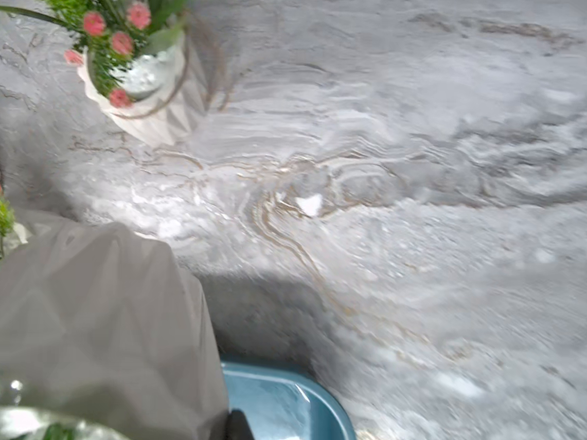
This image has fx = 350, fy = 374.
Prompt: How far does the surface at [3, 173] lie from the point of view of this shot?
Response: Estimated at 30.3 cm.

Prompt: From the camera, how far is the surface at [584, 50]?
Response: 34.0 cm, roughly.

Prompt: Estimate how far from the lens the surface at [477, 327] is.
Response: 31.9 cm, roughly.

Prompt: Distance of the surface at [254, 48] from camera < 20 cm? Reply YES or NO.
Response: NO.

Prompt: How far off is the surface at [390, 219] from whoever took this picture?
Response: About 32.1 cm.

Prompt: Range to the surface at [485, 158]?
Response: It's roughly 32.9 cm from the lens.

